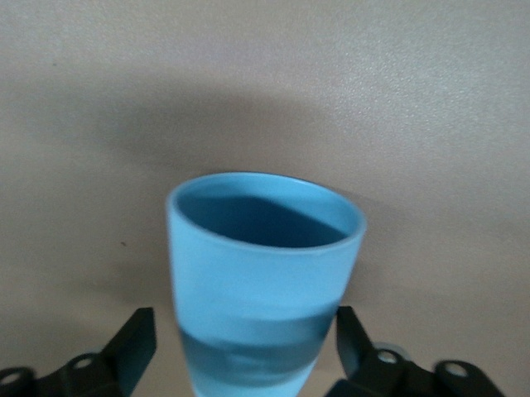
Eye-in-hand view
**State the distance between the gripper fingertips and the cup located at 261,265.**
roughly 66 millimeters

